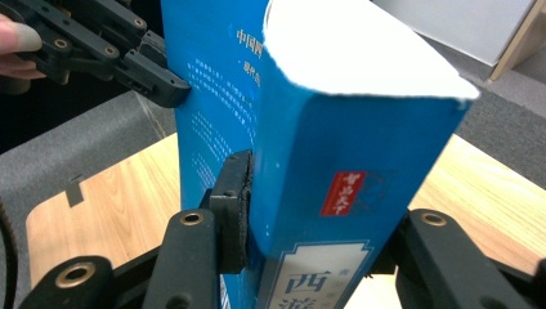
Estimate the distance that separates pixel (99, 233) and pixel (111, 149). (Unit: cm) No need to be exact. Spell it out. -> One hundred eight centimetres.
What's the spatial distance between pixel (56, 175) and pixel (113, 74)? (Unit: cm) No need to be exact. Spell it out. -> One hundred forty-one centimetres.
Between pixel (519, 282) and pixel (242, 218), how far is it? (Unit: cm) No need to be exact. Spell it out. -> Seven centimetres.
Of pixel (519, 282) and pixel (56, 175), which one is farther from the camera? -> Pixel (56, 175).
